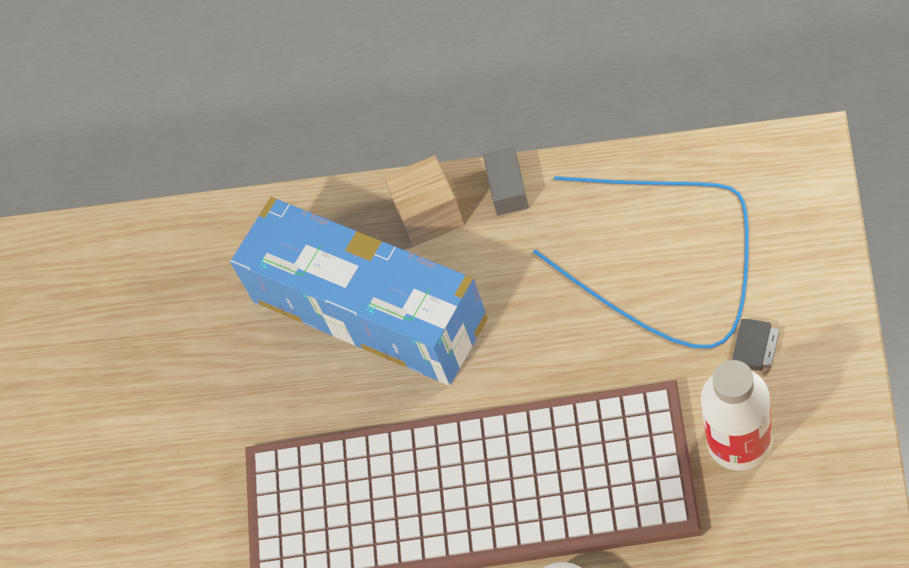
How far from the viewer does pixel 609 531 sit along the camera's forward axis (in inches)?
58.26

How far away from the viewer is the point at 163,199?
1713 mm

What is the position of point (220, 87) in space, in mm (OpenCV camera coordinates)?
(-329, -276, 2677)

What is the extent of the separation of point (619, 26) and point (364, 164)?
1.304 ft

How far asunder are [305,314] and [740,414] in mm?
391

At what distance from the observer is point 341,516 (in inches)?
59.94

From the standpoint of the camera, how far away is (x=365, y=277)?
1.553m

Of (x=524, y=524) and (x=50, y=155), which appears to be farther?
(x=50, y=155)

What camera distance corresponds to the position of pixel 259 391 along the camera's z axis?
160.7 centimetres

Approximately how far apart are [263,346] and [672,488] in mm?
377

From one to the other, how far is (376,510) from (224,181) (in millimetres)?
1157

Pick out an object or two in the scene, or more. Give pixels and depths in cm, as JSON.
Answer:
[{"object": "block", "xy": [505, 181], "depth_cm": 162.8}]

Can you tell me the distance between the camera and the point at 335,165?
2583 mm

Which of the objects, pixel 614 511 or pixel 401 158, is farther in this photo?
pixel 401 158

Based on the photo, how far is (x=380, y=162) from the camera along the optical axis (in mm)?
2573

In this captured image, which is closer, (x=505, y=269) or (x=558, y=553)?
(x=558, y=553)

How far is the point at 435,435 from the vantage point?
5.067 feet

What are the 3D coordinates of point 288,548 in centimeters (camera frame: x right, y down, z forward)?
(-13.2, 21.1, 151.8)
